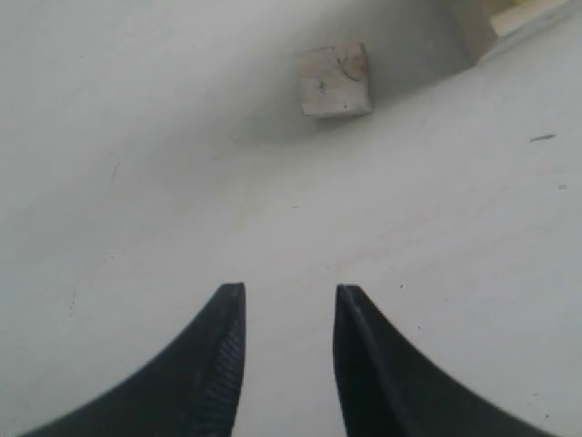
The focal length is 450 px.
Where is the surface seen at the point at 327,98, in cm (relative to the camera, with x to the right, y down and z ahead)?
(2.3, -6.0, 27.0)

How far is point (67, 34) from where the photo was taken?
0.355m

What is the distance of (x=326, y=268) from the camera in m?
0.322

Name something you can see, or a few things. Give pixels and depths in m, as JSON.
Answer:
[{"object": "cube", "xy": [335, 80], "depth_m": 0.267}]

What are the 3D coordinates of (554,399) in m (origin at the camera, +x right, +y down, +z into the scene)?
(0.171, 0.130, 0.292)

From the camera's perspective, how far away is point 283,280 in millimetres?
332

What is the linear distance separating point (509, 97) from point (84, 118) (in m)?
0.311

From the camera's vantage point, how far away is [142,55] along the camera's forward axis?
1.118ft

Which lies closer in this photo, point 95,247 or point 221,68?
point 221,68

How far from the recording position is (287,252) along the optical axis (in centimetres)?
32.8

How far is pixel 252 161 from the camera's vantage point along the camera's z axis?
32.8cm

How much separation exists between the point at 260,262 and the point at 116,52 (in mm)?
195

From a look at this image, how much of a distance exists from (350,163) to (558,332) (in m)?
0.170

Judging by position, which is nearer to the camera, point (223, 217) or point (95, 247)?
point (223, 217)

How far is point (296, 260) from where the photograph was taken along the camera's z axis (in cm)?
32.7

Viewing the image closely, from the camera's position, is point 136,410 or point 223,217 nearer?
point 136,410

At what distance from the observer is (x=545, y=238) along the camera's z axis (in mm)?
283

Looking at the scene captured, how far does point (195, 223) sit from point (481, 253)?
205 mm
